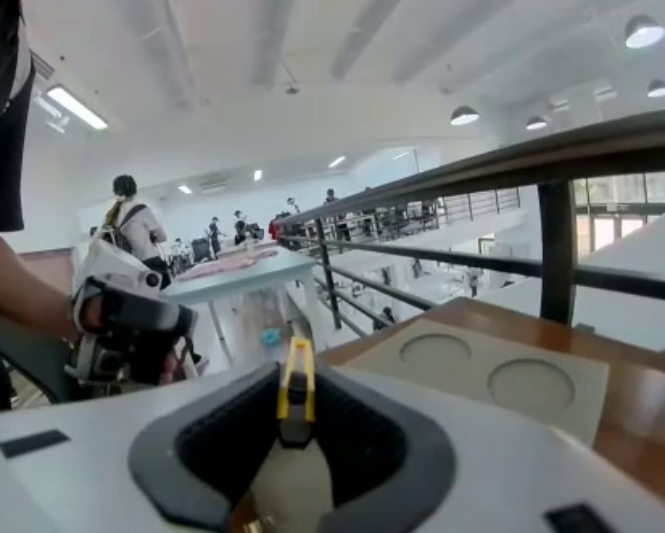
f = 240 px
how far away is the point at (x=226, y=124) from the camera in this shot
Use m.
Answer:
approximately 3.62 m
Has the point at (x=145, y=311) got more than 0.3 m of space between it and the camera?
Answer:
no
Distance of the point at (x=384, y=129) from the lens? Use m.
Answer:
approximately 4.50 m
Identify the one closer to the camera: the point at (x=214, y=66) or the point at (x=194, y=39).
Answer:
the point at (x=194, y=39)
